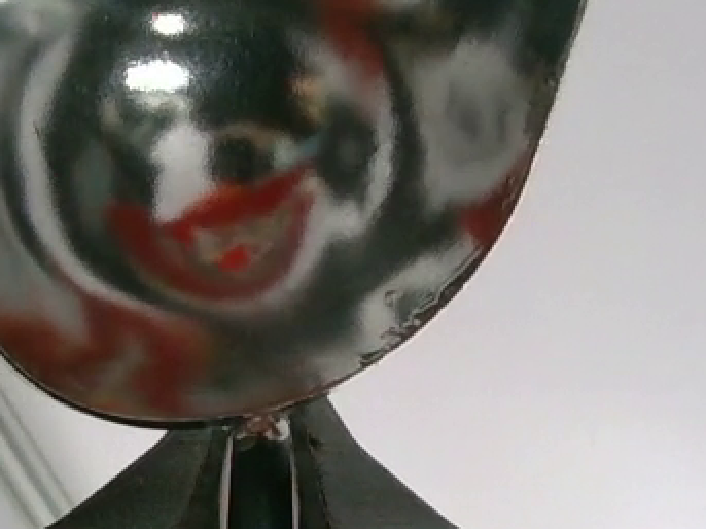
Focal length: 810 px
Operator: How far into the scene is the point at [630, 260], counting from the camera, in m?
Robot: 0.386 metres
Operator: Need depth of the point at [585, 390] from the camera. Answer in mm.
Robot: 420 millimetres
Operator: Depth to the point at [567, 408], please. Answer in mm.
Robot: 429 millimetres
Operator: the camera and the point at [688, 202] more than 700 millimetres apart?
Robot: nope
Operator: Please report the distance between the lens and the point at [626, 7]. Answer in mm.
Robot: 346 millimetres
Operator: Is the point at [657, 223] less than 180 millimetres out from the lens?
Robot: nope
